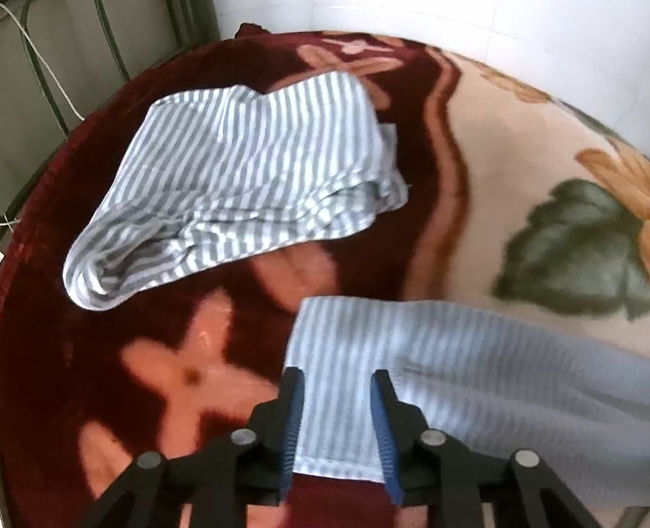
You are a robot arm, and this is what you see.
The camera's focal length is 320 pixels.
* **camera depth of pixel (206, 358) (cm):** 17
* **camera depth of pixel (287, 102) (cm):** 25
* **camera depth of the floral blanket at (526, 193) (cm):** 23
